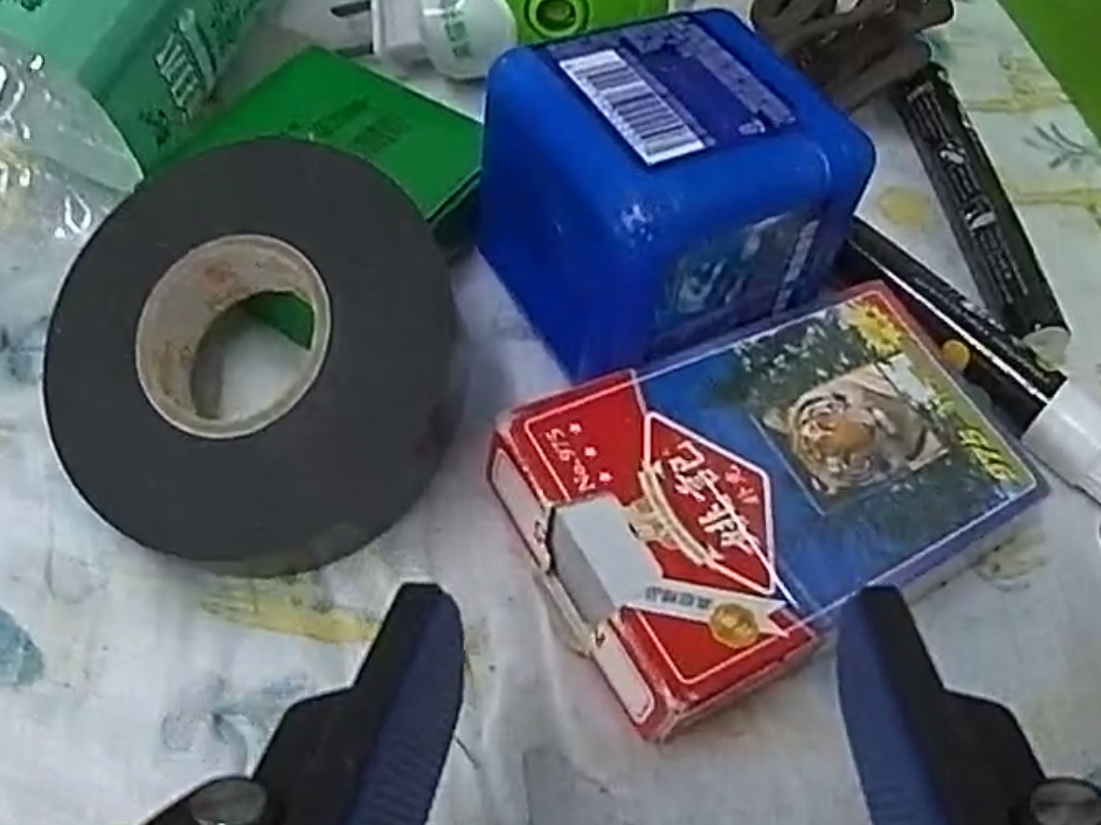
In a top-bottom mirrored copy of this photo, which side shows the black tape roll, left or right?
Left

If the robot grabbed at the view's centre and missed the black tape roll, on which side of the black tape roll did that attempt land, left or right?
Right

